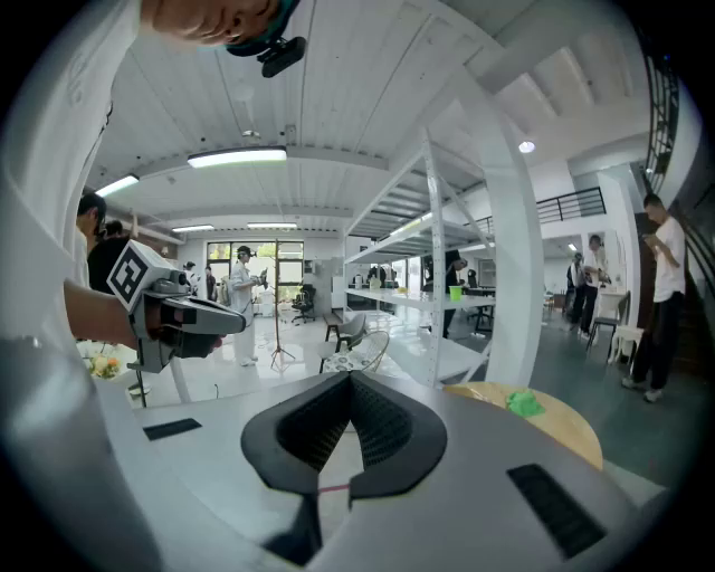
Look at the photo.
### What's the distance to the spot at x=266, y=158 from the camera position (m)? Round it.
Somewhere near 1.51 meters.

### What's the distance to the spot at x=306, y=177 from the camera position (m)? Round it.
Somewhere near 2.53 meters.

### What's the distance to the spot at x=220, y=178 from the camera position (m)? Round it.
Somewhere near 2.11 meters.

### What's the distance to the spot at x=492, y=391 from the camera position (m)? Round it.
Somewhere near 0.49 meters.

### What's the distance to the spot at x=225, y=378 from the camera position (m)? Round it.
Somewhere near 1.61 meters.

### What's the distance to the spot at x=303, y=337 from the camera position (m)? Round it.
Somewhere near 3.31 meters.

